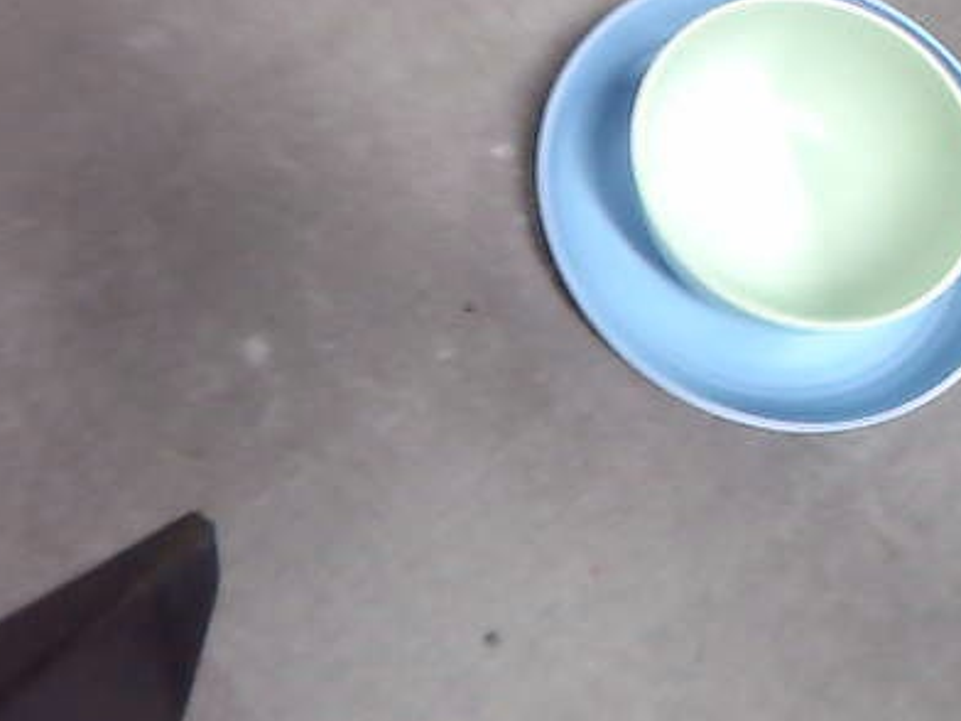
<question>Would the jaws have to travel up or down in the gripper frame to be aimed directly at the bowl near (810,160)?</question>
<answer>Down.</answer>
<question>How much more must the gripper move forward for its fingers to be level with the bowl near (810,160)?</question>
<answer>About 14.0 in.</answer>
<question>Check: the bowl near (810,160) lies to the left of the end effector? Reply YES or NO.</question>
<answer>NO.</answer>
